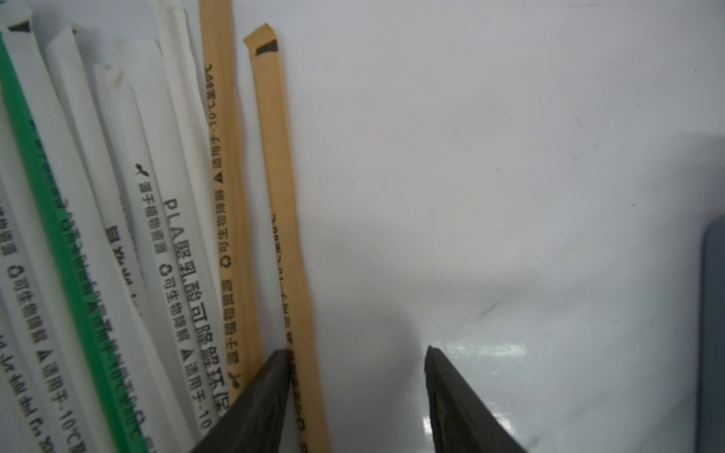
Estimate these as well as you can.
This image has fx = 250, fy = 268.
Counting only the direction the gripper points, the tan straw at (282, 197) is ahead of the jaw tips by 3.2 centimetres.
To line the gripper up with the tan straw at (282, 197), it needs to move 3.1 centimetres to the left.
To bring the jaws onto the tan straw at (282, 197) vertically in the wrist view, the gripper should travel 5.1 centimetres up.
